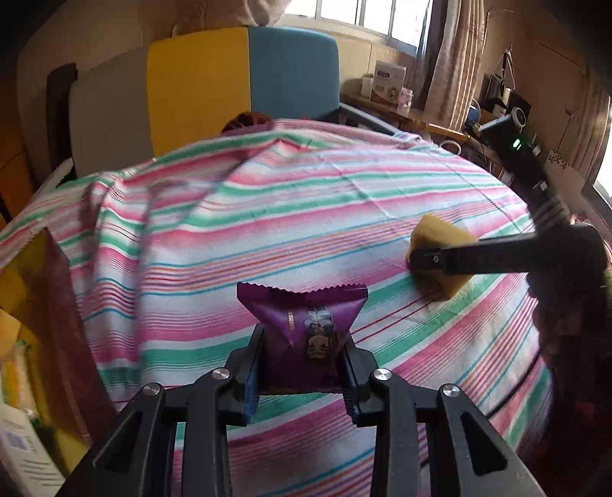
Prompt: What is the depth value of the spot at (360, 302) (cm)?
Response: 9.8 cm

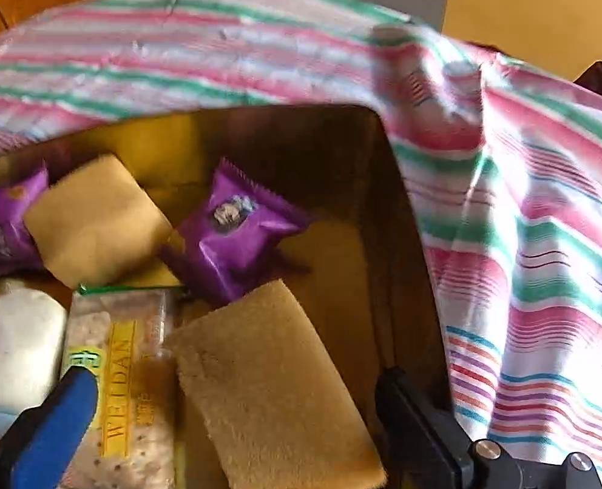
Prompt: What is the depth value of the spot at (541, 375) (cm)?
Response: 14.4 cm

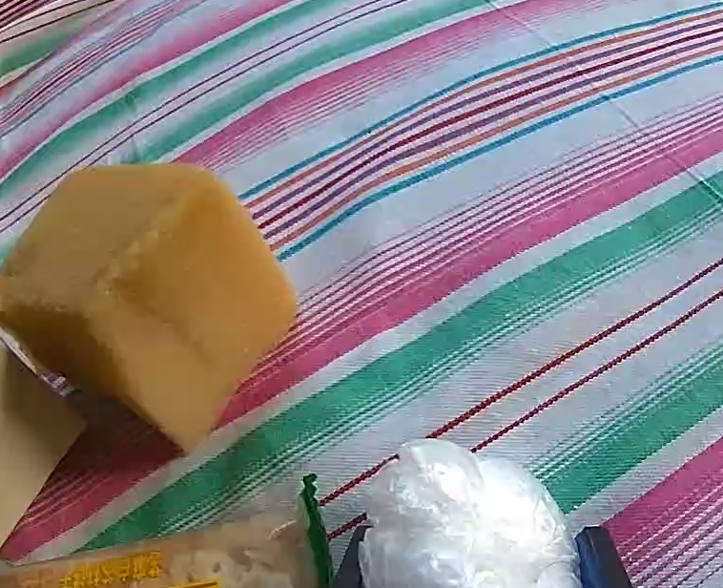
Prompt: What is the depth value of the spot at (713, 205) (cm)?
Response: 14.9 cm

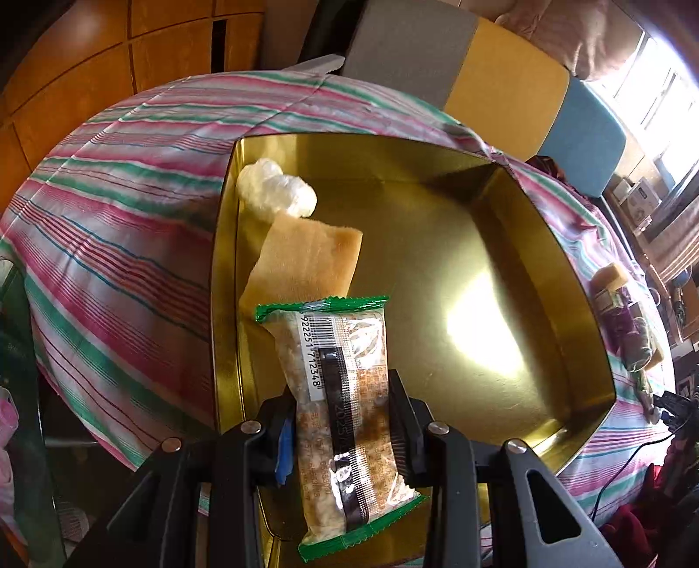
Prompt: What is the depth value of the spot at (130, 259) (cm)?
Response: 16.3 cm

